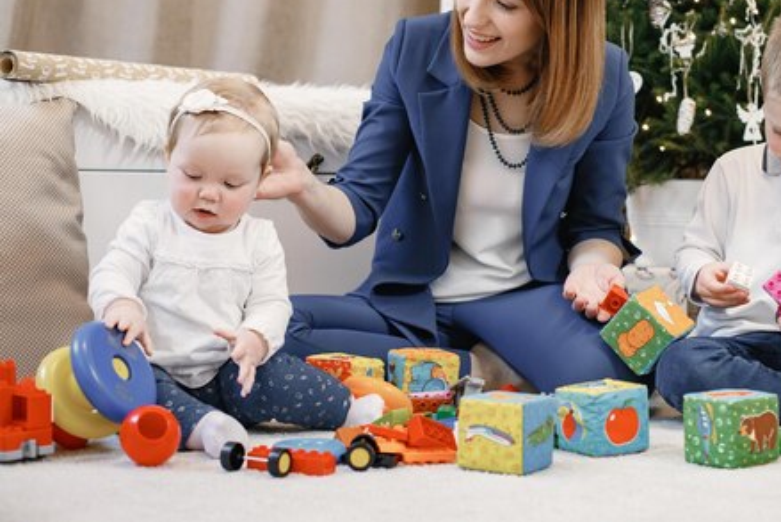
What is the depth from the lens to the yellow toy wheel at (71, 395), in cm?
155.5
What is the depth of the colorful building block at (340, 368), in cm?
186.4
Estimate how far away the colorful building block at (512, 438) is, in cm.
149.8
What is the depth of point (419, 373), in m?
1.91
